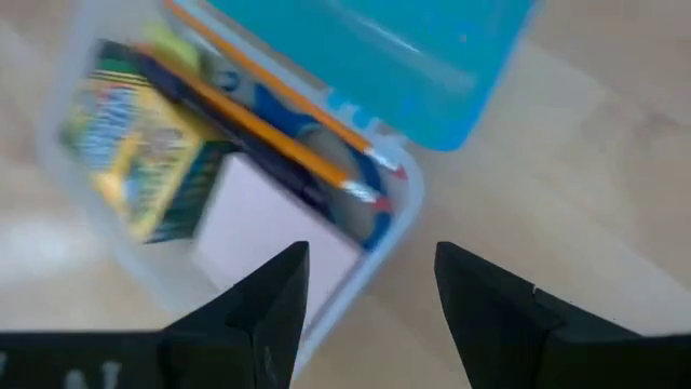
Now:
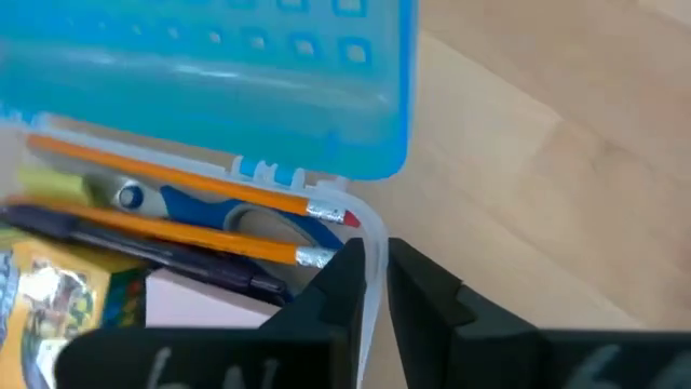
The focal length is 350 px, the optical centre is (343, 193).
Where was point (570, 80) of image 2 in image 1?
[616, 58]
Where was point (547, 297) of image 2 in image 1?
[579, 252]
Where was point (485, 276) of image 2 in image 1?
[523, 231]
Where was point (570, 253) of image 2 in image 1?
[603, 214]
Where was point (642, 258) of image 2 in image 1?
[672, 221]
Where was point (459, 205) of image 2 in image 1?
[504, 169]
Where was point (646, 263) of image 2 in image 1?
[675, 225]
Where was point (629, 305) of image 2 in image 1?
[656, 261]
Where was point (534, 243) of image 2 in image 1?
[571, 204]
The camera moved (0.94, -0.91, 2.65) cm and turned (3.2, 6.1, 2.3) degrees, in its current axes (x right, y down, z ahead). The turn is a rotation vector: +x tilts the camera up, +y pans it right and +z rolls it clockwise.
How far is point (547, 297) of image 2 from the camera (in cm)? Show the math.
In image 1: (579, 252)
Lens distortion: small
Corrected for the turn = (579, 252) rotated by (-3.2, -6.1, -2.3) degrees = (533, 260)
Disparity in y = 260 - 297 = -37 px
Pixels from centre = 260 - 193 = 67 px
Depth = (focal length * move down - pixels from centre * move ahead) / disparity = (350 * (-0.91) - 67 * 2.65) / (-37) = (-318.5 - 177.55) / (-37) = -496.05 / (-37) = 13.4 cm
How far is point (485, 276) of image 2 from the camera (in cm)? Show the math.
In image 1: (523, 231)
Lens distortion: small
Corrected for the turn = (523, 231) rotated by (-3.2, -6.1, -2.3) degrees = (481, 242)
Disparity in y = 242 - 276 = -34 px
Pixels from centre = 242 - 193 = 49 px
Depth = (focal length * move down - pixels from centre * move ahead) / disparity = (350 * (-0.91) - 49 * 2.65) / (-34) = (-318.5 - 129.85) / (-34) = -448.35 / (-34) = 13.2 cm
